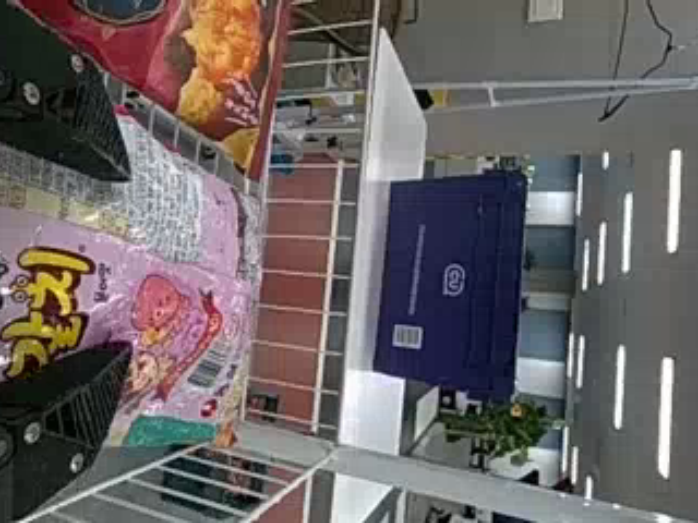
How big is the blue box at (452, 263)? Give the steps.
Actual span ≈ 49.4 cm
Edge pixels: (443, 384), (459, 178)
Span in the image = √((459 − 443)² + (384 − 178)²) = 207 px
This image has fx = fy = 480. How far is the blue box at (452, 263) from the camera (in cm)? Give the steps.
Distance = focal length × actual span / span in the image = 480 × 49.4 / 207 = 114.6 cm
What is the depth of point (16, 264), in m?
0.154
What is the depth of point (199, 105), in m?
0.279
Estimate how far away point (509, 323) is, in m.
1.048
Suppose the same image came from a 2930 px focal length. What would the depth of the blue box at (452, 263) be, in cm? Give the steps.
Distance = focal length × actual span / span in the image = 2930 × 49.4 / 207 = 699.2 cm
